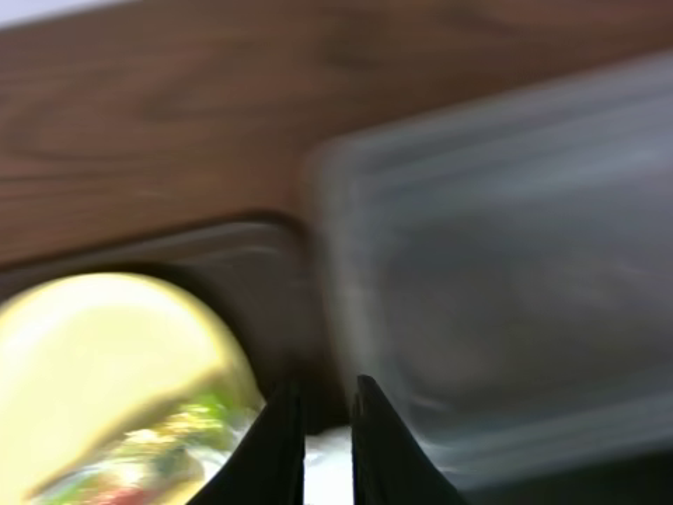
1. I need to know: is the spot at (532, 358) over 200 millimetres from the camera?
Yes.
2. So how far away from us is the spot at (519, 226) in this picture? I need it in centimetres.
27.8 centimetres.
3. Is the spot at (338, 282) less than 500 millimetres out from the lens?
Yes.
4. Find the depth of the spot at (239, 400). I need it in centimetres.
25.0 centimetres.
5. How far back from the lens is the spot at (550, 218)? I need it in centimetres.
27.9 centimetres.
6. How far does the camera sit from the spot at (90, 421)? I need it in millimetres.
259 millimetres.
